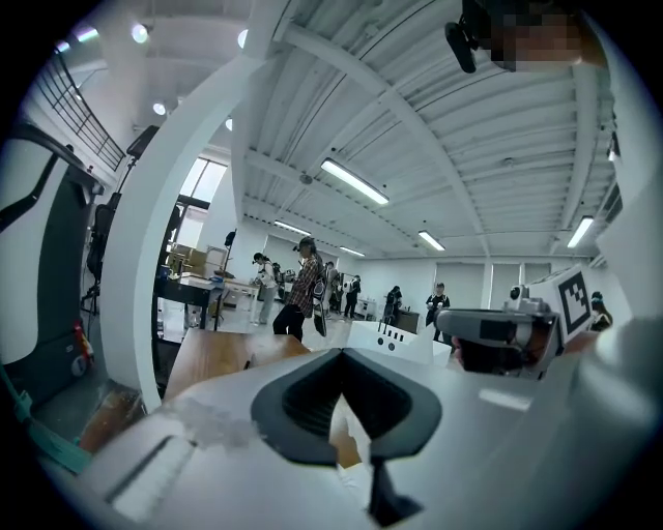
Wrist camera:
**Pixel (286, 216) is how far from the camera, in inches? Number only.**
163.5

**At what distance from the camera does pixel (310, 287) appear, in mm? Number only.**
1687

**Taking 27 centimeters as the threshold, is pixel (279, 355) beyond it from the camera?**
yes

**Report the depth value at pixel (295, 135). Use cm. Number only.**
169.6

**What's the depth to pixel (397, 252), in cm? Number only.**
528.3

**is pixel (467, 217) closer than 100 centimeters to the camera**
no

